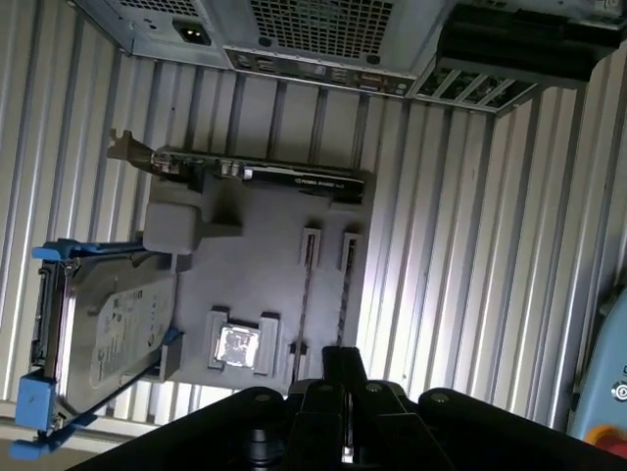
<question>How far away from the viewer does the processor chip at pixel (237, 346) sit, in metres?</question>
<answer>about 0.346 m</answer>
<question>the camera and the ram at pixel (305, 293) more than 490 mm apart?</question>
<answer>nope</answer>
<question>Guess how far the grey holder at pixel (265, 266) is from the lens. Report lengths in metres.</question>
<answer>about 0.354 m</answer>
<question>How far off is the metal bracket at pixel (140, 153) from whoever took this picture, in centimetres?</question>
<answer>about 25.6 cm</answer>
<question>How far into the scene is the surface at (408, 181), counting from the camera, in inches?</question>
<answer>about 14.1 in</answer>
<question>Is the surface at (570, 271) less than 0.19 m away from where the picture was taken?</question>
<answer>nope</answer>
